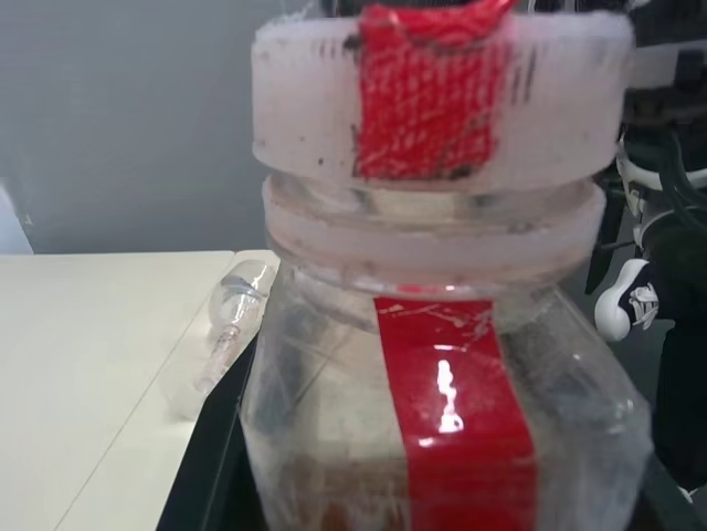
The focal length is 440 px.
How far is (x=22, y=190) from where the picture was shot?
71.2 centimetres

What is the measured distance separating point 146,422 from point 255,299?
7.04 inches

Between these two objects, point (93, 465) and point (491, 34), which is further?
point (93, 465)

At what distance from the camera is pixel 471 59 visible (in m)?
0.064

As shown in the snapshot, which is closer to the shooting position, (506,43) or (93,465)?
(506,43)

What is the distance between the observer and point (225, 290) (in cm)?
51.4

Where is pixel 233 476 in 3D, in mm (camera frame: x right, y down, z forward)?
(-17, 29, 61)

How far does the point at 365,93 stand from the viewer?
68 mm

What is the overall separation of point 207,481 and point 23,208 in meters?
0.868

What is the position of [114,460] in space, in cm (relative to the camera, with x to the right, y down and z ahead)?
(-18.1, 14.7, 32.5)

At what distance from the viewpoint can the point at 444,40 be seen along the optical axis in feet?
0.204

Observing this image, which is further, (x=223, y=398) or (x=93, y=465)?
(x=93, y=465)

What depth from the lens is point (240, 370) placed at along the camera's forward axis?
3.08 inches

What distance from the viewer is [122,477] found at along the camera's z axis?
31.3cm

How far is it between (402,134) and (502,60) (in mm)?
18

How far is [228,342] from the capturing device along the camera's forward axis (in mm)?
437

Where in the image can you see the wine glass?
(228,326)
